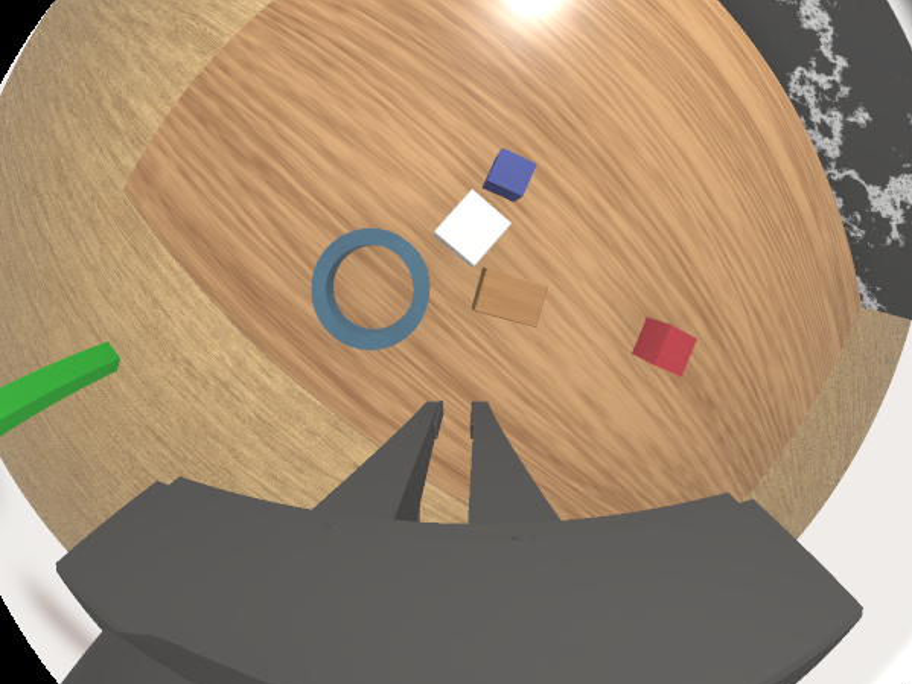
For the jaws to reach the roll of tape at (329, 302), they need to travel 4.8 in to the left, 1.4 in up and 5.6 in forward.
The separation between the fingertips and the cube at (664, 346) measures 9.9 in.
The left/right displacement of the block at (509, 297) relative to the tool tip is 1.3 in to the right.
